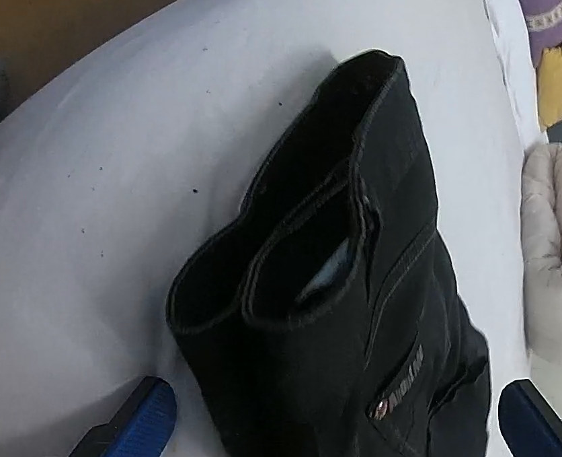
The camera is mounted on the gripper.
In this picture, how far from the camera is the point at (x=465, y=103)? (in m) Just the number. 0.674
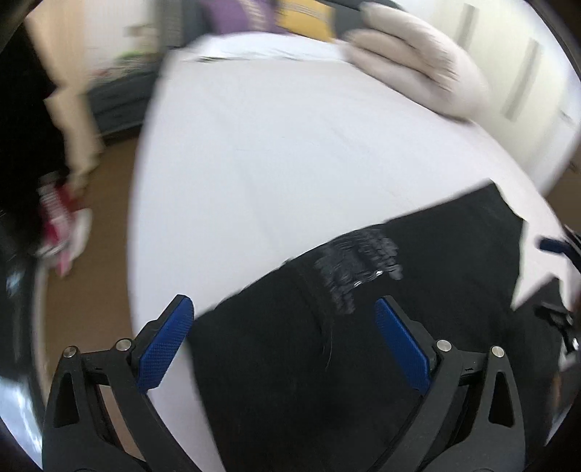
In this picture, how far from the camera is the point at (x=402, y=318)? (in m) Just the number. 0.086
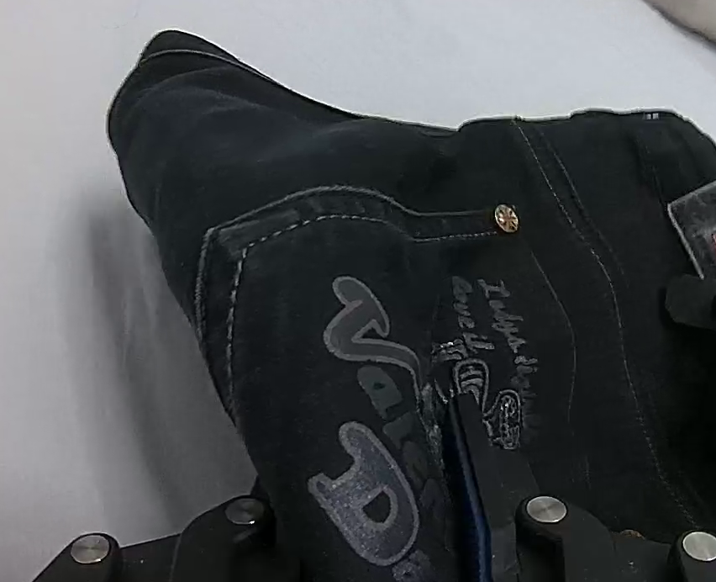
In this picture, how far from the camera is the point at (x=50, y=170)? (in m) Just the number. 0.178
